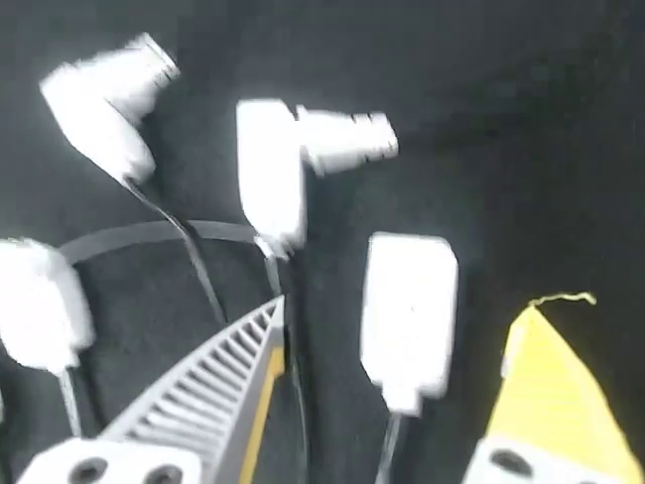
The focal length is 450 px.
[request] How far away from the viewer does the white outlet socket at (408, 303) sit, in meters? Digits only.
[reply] 0.167
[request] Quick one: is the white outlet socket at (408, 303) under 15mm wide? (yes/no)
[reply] No
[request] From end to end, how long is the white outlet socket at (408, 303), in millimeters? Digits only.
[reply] 67
